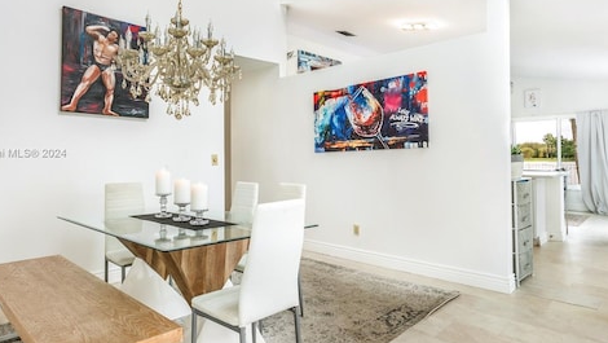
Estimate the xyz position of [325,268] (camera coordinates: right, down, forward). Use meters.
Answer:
(0.22, 0.96, 4.10)

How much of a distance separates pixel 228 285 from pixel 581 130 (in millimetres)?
7498

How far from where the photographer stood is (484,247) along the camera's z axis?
11.3 ft

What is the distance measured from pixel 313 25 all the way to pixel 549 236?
168 inches

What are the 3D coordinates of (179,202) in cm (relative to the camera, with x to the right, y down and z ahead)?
(-80, 20, 268)

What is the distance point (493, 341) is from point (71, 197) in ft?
11.2

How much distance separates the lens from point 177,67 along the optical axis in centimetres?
256

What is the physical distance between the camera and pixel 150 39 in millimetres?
2418

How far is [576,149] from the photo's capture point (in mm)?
7587

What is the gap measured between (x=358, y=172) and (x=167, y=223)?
2238 millimetres

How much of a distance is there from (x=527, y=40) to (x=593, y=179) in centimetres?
416

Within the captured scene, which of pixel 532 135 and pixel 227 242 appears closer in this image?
pixel 227 242

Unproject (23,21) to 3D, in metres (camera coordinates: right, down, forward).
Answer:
(-2.23, -1.20, 3.27)

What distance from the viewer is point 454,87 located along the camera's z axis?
3533 millimetres

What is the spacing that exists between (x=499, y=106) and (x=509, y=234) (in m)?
1.05

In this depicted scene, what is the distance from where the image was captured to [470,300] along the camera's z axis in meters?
3.17

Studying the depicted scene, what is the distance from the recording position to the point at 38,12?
3336 mm

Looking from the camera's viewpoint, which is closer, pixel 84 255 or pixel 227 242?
pixel 227 242

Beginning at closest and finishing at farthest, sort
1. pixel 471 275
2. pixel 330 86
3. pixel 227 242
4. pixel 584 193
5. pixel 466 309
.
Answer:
pixel 227 242, pixel 466 309, pixel 471 275, pixel 330 86, pixel 584 193

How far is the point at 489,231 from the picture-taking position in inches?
134

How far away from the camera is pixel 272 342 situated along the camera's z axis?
2548 millimetres

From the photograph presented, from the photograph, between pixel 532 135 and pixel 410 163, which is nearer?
pixel 410 163

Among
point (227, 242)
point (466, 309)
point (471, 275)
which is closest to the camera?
point (227, 242)
